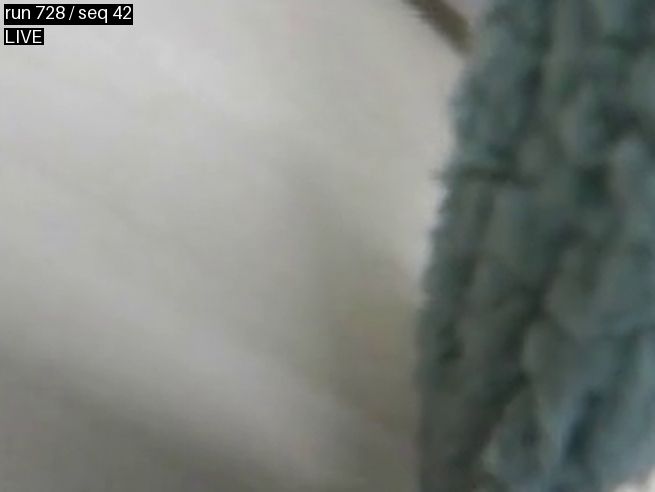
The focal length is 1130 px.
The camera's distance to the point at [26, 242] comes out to 131 millimeters.
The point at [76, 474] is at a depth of 133 millimeters.
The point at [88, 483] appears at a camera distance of 134 millimeters.
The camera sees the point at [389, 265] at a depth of 138 millimeters.
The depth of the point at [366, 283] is 138 millimeters.
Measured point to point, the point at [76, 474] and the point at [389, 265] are 44 millimeters apart.
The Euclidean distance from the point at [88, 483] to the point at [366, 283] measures 40 millimeters.
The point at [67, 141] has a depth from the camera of 131 millimeters.
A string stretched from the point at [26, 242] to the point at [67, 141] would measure 12 millimeters.
